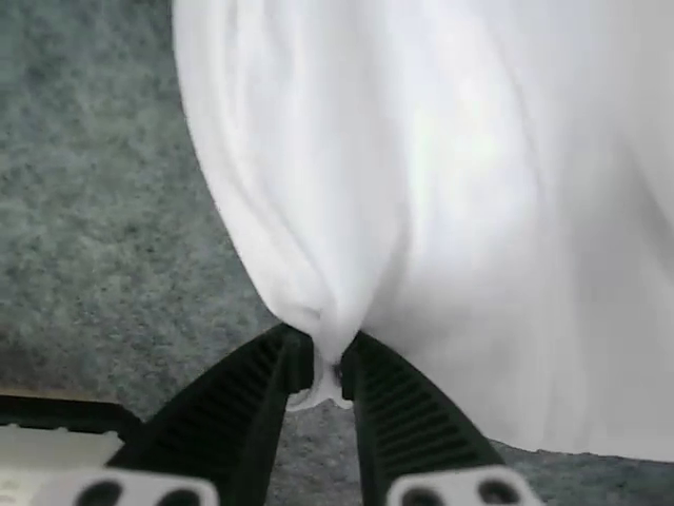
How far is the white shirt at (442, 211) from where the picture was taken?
3.8 in
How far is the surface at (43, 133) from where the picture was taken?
3.7 in
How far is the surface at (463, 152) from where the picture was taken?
3.6 in
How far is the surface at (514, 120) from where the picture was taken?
3.5 in
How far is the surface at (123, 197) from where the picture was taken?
4.0 in
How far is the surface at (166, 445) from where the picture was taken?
3.3 in
